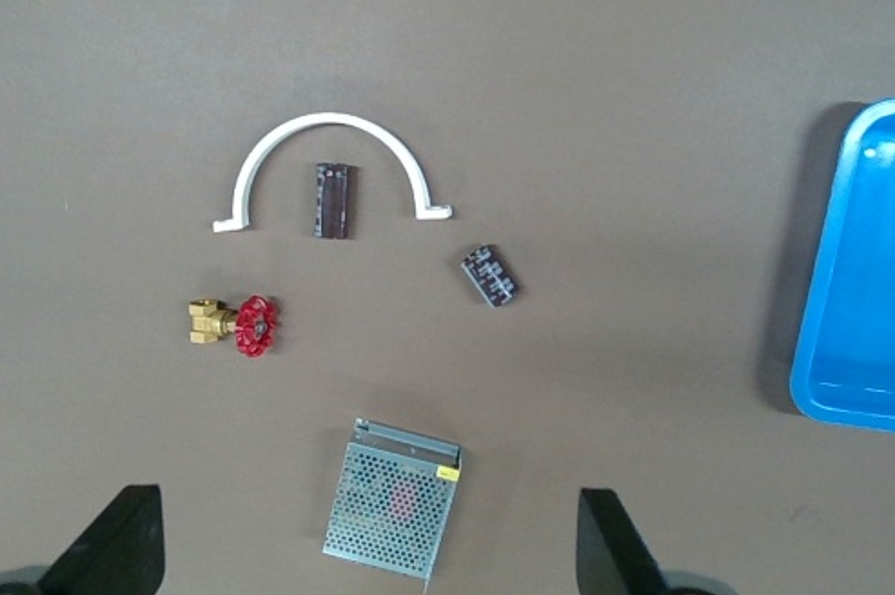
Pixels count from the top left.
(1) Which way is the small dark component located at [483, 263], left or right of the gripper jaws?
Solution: Right.
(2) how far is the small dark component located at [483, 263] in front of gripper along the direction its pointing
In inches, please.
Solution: 16.4 inches.
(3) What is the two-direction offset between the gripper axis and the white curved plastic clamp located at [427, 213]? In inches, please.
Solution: Right 0.8 inches, up 2.6 inches.
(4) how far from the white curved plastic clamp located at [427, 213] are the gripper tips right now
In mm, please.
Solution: 424 millimetres.
